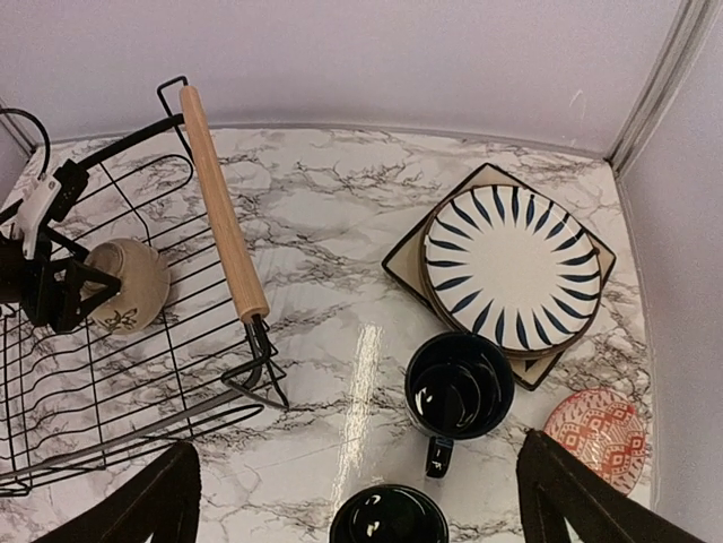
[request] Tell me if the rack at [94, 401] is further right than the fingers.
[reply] no
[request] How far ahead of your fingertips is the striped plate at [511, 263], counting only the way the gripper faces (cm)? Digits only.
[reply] 29.6
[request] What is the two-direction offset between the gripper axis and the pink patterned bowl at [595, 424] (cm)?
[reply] 24.5 right; 19.3 down
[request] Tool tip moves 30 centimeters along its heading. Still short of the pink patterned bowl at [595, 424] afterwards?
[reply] no
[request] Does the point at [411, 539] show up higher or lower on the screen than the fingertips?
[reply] lower
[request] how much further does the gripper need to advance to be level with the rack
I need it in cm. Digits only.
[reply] 21.3
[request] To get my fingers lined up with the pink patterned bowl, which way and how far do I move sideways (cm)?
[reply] 24.5 right
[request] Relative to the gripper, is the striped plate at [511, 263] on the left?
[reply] no
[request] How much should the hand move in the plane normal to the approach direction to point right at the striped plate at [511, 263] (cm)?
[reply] 17.1 right; 8.0 down
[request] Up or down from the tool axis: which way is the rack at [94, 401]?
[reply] down
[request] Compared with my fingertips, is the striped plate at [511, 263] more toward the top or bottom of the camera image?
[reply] top
